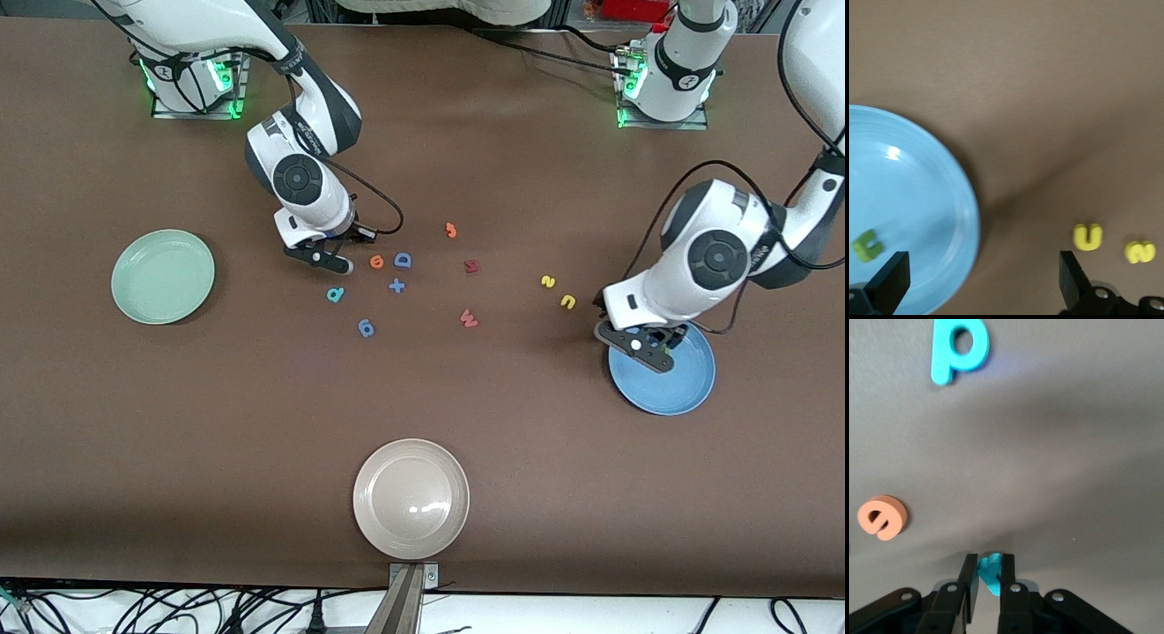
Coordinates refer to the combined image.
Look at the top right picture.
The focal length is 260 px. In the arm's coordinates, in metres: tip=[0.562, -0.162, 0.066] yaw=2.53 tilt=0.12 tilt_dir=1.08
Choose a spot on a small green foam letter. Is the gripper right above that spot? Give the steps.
Small green foam letter: pixel (867, 245)
Spot straight below the gripper: (989, 210)
Gap right in the image ≈ -0.108 m
Gap up in the image ≈ -0.023 m
Image right, in the arm's axes = (cos(yaw), sin(yaw)) = (cos(2.53), sin(2.53)) = (-0.819, 0.574)
Image up, in the arm's axes = (-sin(yaw), cos(yaw)) = (-0.574, -0.819)
Move = gap right × image right + gap up × image up = -0.108 × (-0.819, 0.574) + (-0.023) × (-0.574, -0.819) = (0.102, -0.043) m
Target = tip + move = (0.562, -0.162) + (0.102, -0.043) = (0.664, -0.205) m
Length of the move = √(0.102² + (-0.043)²) = 0.111 m
Lined up (within 0.02 m)? 0.111 ≥ 0.02, so no
